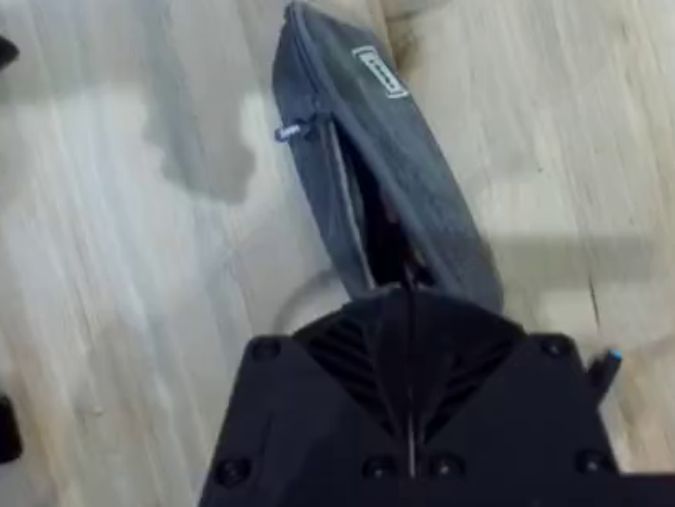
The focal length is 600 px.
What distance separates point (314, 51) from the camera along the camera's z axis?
0.318 meters

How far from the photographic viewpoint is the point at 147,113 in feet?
1.378

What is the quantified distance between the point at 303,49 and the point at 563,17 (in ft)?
0.574

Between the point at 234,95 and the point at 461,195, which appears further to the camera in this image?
the point at 234,95

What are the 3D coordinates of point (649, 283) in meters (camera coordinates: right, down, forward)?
(0.202, 0.020, 0.369)

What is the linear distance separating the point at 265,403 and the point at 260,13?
12.65 inches

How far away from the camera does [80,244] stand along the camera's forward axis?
0.433 m

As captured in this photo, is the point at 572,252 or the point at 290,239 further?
the point at 290,239

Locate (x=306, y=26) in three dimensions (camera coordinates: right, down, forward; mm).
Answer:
(-16, -124, 331)

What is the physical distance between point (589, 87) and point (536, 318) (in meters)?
0.153

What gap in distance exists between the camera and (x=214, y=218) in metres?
0.416

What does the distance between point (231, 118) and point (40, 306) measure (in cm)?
18.8

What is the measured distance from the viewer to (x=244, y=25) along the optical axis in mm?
406

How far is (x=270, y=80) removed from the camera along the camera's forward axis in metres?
0.404

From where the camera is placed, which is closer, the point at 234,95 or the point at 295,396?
the point at 295,396

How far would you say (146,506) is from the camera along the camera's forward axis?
436mm

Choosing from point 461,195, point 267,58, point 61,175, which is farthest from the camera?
point 61,175

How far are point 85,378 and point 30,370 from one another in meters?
0.041

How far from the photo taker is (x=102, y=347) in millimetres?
435

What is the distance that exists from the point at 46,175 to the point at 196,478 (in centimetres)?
23.3

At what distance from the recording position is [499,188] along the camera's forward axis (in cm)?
38.2

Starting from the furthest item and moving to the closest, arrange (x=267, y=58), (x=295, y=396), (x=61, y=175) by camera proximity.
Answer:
(x=61, y=175)
(x=267, y=58)
(x=295, y=396)

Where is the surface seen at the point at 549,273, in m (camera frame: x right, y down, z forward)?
(0.139, 0.013, 0.379)
